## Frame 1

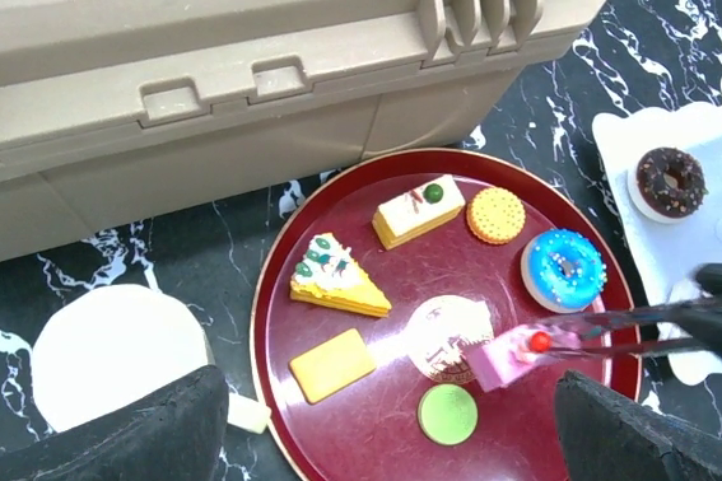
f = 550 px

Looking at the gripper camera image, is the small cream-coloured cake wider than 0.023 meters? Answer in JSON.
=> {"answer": true}
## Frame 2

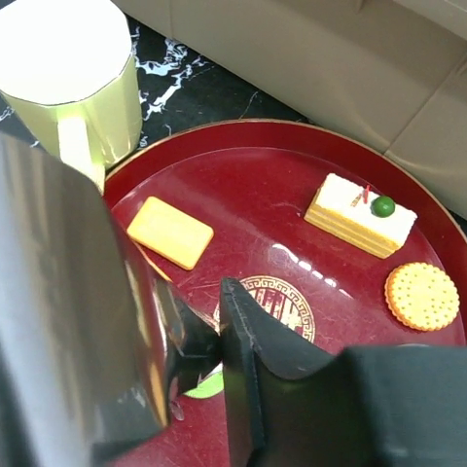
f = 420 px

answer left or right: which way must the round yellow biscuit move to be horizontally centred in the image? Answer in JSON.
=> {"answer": "left"}
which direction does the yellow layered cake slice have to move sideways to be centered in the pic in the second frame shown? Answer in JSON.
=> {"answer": "left"}
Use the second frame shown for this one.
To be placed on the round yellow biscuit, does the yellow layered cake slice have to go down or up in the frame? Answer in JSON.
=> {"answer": "down"}
